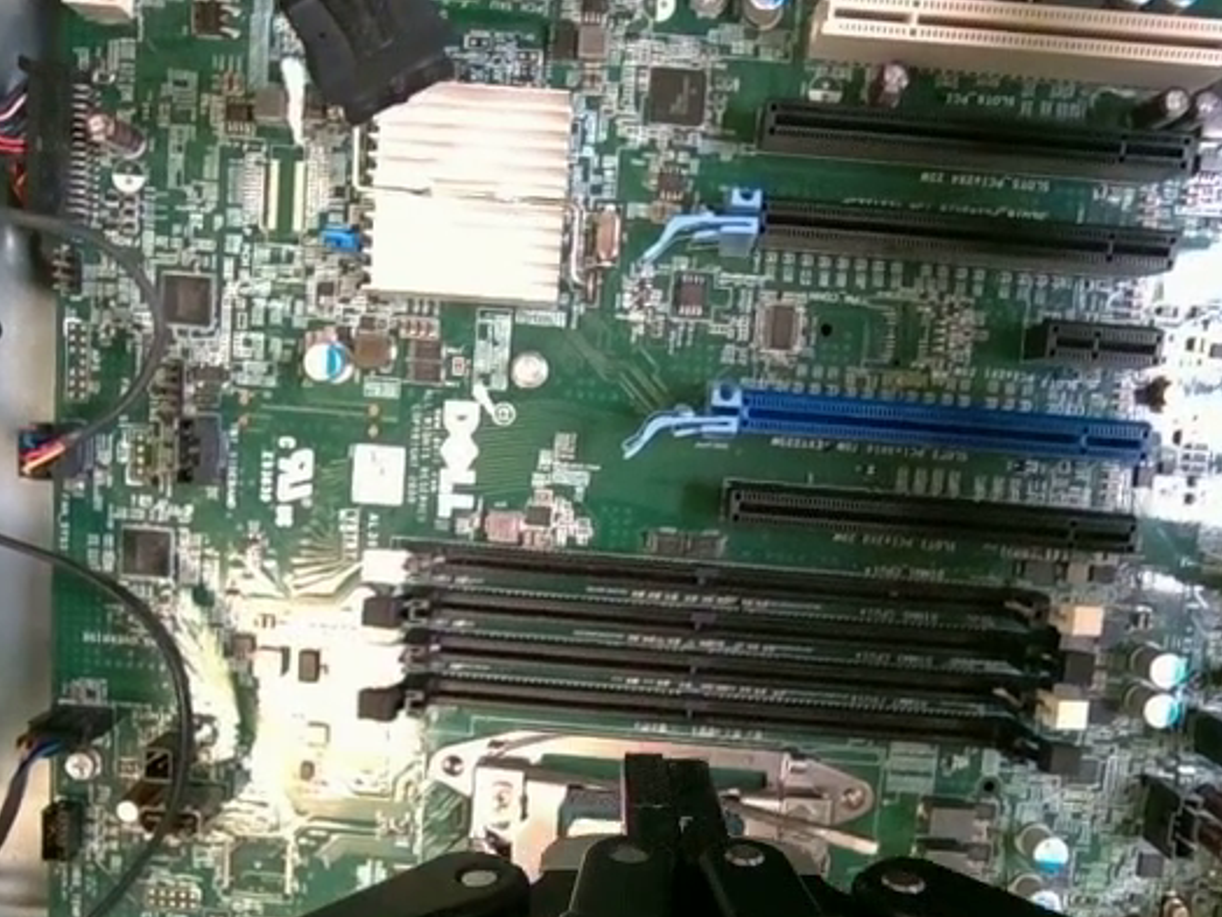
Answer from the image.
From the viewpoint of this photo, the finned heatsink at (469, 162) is 19.1 centimetres away.
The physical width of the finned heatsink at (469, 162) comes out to 4.2 centimetres.
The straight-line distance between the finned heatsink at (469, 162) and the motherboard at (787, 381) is 8.3 centimetres.
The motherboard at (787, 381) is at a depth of 20.5 centimetres.
